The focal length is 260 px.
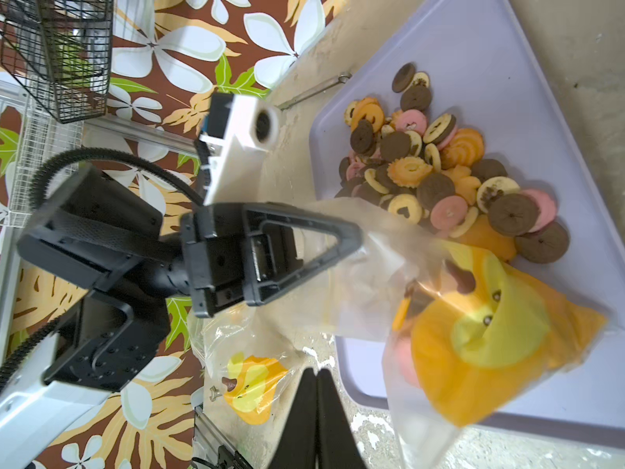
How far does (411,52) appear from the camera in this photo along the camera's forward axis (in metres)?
0.299

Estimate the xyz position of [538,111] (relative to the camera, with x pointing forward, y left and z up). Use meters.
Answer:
(0.205, -0.178, 0.091)

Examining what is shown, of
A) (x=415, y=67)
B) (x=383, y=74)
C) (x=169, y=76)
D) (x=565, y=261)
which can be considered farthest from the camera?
(x=169, y=76)

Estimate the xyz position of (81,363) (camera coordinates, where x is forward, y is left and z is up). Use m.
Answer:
(0.203, 0.177, -0.092)

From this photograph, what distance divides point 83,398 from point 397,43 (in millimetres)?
455

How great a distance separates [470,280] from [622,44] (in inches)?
7.24

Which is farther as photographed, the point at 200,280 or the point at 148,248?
the point at 148,248

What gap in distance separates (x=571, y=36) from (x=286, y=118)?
0.403m

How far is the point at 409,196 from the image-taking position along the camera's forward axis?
0.238 meters

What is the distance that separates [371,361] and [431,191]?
7.64 inches

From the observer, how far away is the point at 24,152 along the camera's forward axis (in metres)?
0.562

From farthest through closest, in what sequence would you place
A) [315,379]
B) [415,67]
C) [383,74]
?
1. [383,74]
2. [415,67]
3. [315,379]

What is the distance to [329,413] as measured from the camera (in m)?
0.072

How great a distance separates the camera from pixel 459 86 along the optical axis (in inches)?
10.02

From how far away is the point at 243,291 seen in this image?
0.609ft

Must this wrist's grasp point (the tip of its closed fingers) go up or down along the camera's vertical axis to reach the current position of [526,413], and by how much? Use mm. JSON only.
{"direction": "down", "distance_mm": 74}

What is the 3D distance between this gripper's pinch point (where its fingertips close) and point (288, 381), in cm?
36.0

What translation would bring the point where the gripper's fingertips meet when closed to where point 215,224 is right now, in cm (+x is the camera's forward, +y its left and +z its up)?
(6.5, 6.0, 5.6)

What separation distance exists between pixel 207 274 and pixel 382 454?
0.915ft

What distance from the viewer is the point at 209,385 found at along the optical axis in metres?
0.698

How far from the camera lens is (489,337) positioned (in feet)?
0.493

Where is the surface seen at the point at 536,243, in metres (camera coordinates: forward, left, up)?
(0.193, -0.165, -0.006)

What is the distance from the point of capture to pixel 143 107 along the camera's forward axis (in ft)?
2.238

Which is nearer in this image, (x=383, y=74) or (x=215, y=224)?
(x=215, y=224)

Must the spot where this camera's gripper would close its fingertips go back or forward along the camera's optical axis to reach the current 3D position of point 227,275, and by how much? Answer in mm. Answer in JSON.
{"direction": "forward", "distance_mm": 77}

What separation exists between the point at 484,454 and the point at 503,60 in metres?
0.312

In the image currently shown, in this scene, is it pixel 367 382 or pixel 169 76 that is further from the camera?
pixel 169 76
